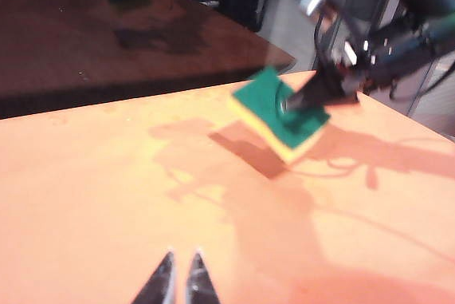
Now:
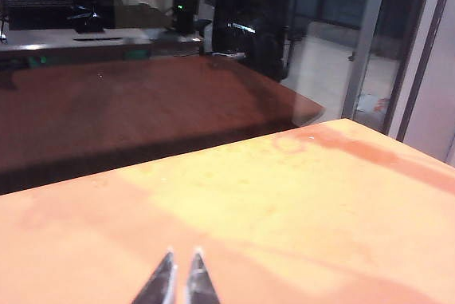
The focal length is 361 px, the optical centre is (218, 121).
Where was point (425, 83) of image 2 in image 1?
hidden
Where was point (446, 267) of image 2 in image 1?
[401, 213]
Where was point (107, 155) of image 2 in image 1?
[68, 93]
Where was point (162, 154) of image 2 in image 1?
[125, 95]
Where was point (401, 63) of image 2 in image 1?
[373, 24]
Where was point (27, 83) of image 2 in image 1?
out of view
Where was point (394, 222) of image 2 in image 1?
[355, 170]
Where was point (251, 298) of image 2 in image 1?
[214, 235]
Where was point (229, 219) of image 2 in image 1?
[195, 161]
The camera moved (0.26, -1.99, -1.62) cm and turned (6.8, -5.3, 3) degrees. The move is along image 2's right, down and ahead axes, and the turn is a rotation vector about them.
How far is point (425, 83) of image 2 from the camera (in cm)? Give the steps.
Match in image 1: hidden, so can't triangulate
Estimated depth ≈ 89.8 cm
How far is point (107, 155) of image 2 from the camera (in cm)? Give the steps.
Match in image 1: (68, 93)
Lens distortion: small
With the camera's turn undone = (68, 93) rotated by (-6.8, 5.3, -3) degrees = (106, 143)
Shift in y = 143 - 155 = -12 px
Pixels from centre = 143 - 121 = 22 px
Depth = (focal length · move down - pixels from centre · move ahead) / shift = (361 · (-1.99) - 22 · (-1.62)) / (-12) = (-718.39 - (-35.64)) / (-12) = -682.75 / (-12) = 56.9 cm
